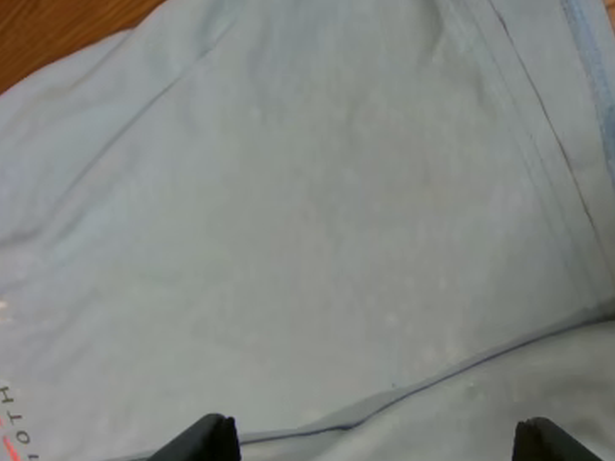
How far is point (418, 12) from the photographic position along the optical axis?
0.764 feet

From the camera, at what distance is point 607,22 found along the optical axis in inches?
7.83

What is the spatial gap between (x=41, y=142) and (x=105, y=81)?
0.07m

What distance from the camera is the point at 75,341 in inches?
14.92

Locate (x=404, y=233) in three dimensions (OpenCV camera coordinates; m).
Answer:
(0.046, 0.002, 0.254)

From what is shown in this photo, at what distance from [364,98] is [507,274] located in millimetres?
103

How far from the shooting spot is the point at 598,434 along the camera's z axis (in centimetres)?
22.8

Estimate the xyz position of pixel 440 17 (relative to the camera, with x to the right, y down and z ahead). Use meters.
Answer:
(0.056, -0.090, 0.229)

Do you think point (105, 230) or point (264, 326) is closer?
point (264, 326)

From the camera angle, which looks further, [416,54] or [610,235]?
[416,54]

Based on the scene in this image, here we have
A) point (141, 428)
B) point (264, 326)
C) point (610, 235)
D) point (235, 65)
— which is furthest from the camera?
point (141, 428)

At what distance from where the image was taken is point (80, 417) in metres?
0.39

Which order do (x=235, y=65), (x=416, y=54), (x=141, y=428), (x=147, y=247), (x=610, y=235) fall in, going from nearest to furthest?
(x=610, y=235), (x=416, y=54), (x=235, y=65), (x=147, y=247), (x=141, y=428)

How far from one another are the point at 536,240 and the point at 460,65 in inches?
3.22

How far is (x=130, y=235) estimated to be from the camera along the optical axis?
0.34m

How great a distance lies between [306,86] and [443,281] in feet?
0.37

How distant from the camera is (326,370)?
0.29 m

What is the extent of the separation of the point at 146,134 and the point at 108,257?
0.08m

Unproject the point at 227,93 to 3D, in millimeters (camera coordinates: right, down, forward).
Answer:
(-39, -69, 286)

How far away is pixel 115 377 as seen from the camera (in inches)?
14.47

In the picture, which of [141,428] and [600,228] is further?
[141,428]

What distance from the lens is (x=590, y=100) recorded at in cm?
20.6

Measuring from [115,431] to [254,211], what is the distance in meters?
0.20
